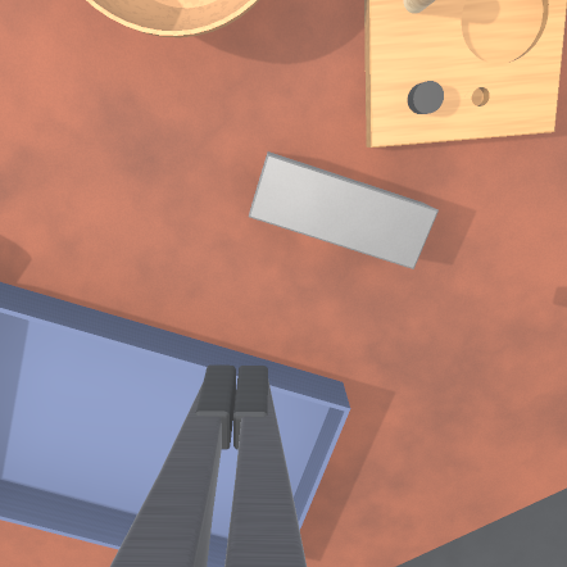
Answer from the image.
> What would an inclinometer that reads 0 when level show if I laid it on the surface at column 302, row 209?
0°
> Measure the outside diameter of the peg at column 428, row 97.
1.1 centimetres
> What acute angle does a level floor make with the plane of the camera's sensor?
16°
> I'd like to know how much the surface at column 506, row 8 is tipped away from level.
0°
